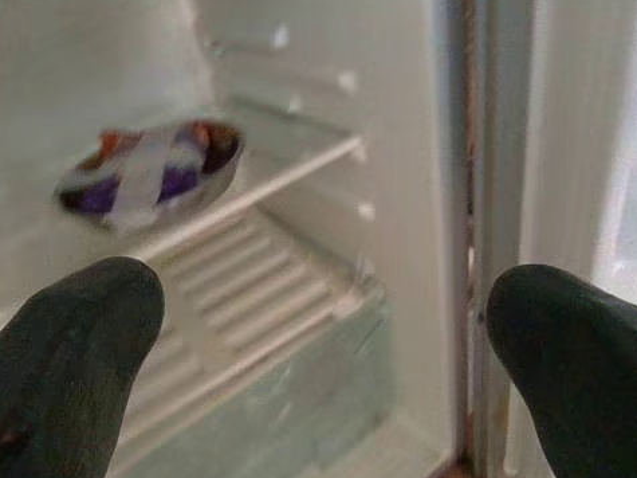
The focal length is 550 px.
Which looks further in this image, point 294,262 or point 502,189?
point 294,262

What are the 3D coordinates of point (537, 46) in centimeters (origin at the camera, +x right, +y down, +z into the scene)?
(11.9, -10.5, 30.6)

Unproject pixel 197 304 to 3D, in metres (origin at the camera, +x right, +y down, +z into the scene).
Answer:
(-0.127, 0.069, 0.568)

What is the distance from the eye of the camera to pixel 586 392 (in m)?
0.08

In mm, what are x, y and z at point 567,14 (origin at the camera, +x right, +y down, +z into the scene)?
(121, -109, 275)

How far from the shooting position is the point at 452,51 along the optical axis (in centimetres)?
36.5

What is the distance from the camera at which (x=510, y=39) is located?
32.6cm

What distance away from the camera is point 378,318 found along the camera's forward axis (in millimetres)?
597

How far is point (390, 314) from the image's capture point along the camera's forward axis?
0.58m

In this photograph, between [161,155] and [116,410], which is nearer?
[116,410]

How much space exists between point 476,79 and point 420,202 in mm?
120

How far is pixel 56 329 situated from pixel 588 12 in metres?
0.28

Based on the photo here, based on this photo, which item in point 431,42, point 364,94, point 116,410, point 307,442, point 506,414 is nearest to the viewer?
point 116,410

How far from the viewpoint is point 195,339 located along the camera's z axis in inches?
20.77

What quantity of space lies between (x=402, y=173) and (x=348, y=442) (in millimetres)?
392

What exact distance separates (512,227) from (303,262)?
0.839 ft

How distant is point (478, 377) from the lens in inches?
20.82

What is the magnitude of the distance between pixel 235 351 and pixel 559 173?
1.050 ft

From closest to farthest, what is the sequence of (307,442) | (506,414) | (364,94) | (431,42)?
1. (431,42)
2. (364,94)
3. (506,414)
4. (307,442)

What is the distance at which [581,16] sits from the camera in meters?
0.27

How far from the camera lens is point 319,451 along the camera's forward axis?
2.177 feet

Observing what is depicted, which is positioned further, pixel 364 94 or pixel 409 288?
pixel 409 288

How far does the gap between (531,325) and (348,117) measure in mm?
400
